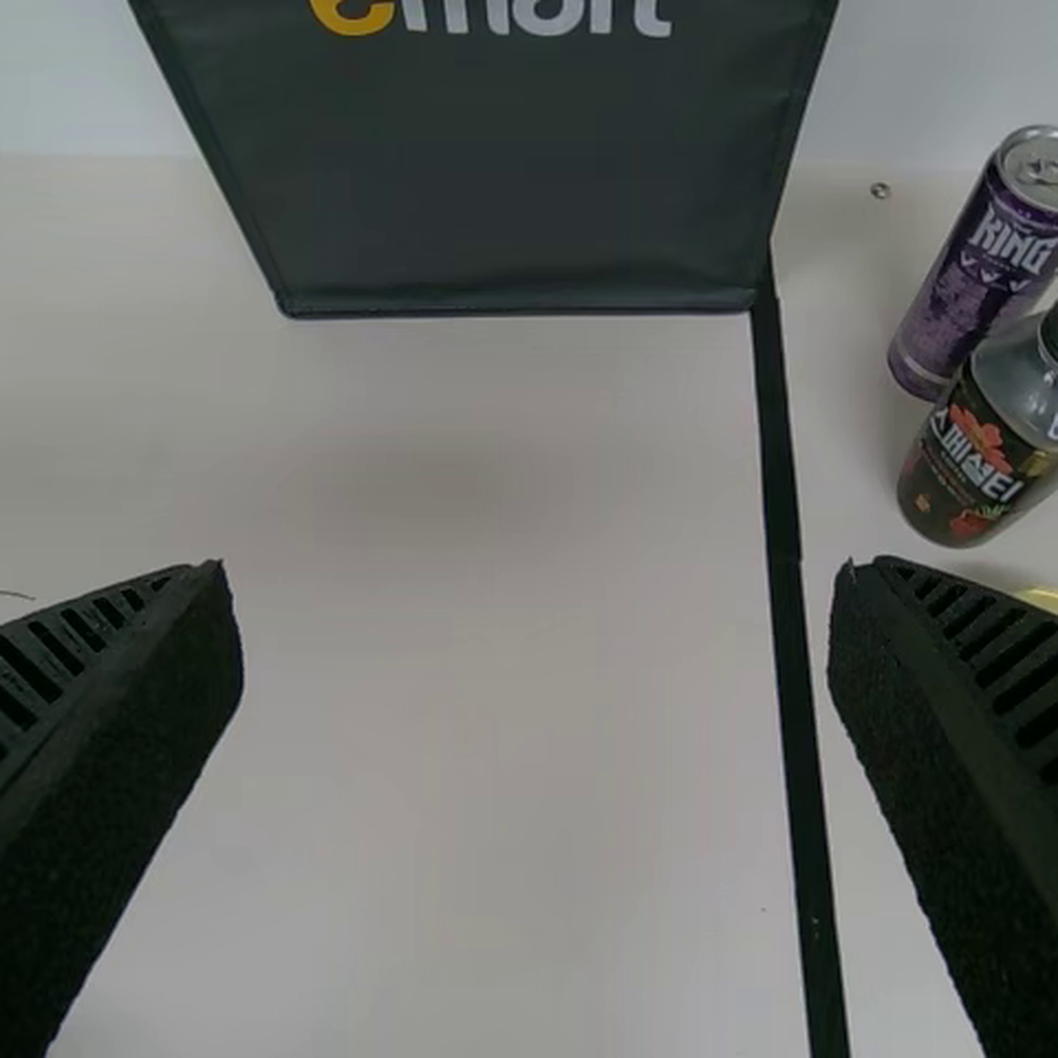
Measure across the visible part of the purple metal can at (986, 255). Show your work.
Real size ≈ 5.3 cm
Endpoints: (954, 230), (1039, 296)
Size in pixels = sqrt((1039 - 954)^2 + (296 - 230)^2) = 108 px
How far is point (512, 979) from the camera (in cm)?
38.1
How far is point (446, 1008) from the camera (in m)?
0.376
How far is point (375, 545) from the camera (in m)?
0.468
